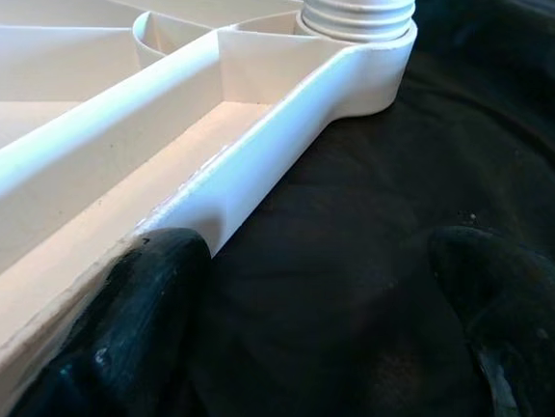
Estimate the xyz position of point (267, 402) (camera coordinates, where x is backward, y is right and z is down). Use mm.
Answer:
(-88, -2, 44)

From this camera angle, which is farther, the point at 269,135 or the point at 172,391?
the point at 269,135

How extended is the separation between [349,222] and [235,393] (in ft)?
0.219

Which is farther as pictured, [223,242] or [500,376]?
[223,242]

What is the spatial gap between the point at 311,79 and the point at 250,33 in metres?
0.052

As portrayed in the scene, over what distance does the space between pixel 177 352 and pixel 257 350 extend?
22 millimetres

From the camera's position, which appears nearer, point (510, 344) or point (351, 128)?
point (510, 344)

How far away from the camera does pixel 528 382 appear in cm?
6.4

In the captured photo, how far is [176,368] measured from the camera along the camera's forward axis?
0.084 metres

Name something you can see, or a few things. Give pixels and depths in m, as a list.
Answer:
- corner socket (360,37): 0.157 m

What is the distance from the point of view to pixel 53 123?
11.3cm

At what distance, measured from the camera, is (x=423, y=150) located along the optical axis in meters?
0.163

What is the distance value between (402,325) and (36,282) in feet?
0.340

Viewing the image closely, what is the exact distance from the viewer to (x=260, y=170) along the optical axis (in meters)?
0.122

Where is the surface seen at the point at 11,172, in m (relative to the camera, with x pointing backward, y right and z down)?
(-0.106, -0.072, -0.010)

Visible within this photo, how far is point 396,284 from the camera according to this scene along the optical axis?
0.368ft

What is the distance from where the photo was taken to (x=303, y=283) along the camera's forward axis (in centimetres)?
11.2

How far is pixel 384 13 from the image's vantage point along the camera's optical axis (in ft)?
0.500
